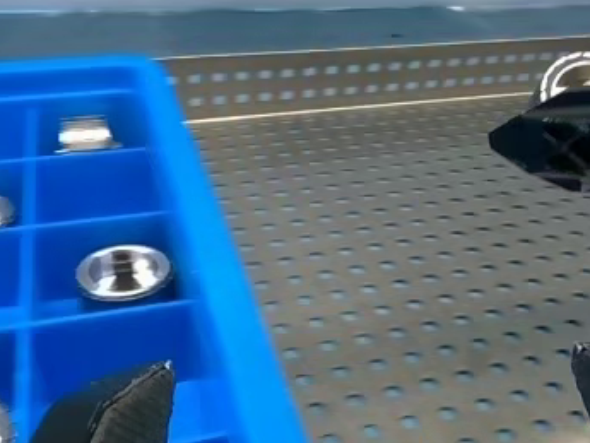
### What's nearer the camera in this picture, the spot at (82,226) or the spot at (344,283)?
Of the two, the spot at (82,226) and the spot at (344,283), the one nearest the camera is the spot at (82,226).

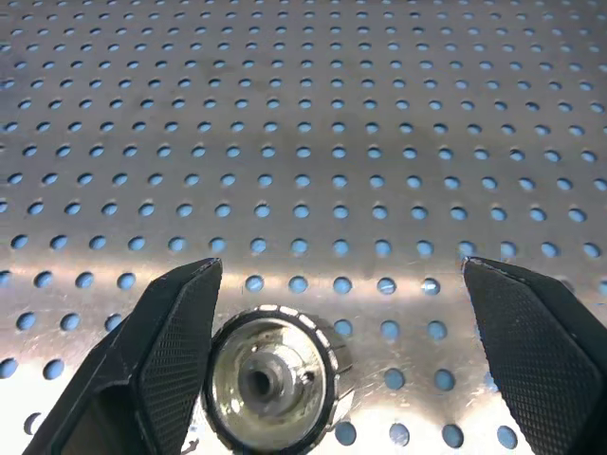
### What's nearer the camera in this picture, the spot at (260,166) or the spot at (485,344)?
Of the two, the spot at (260,166) and the spot at (485,344), the one nearest the camera is the spot at (485,344).

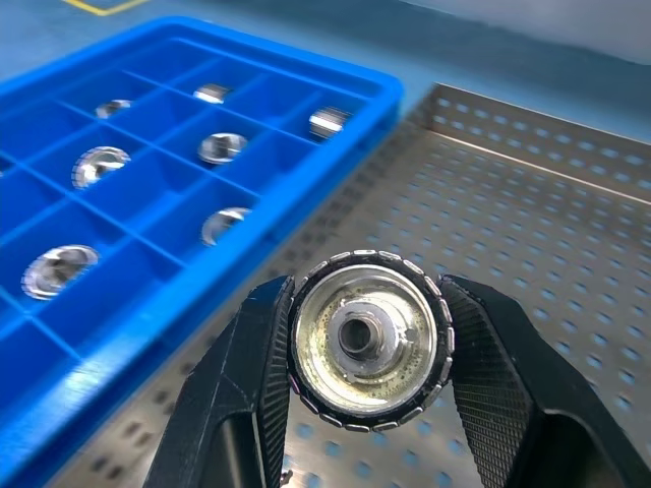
### What's nearer the camera in this picture, the spot at (501,355) or the spot at (221,241)?
Of the two, the spot at (501,355) and the spot at (221,241), the one nearest the camera is the spot at (501,355).

